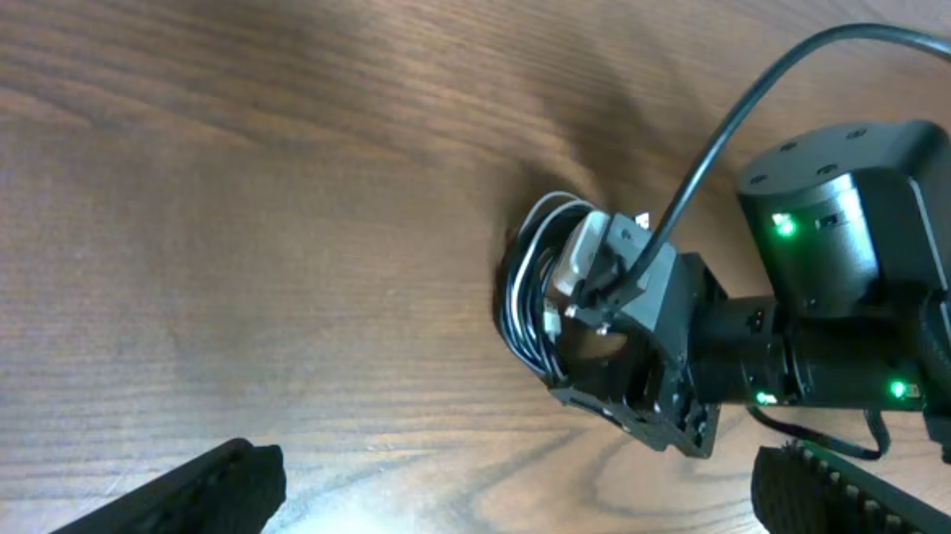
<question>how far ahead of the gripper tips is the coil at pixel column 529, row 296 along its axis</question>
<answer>22.1 cm</answer>
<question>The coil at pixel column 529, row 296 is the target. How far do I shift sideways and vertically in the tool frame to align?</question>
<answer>0.5 cm right; 7.9 cm down</answer>
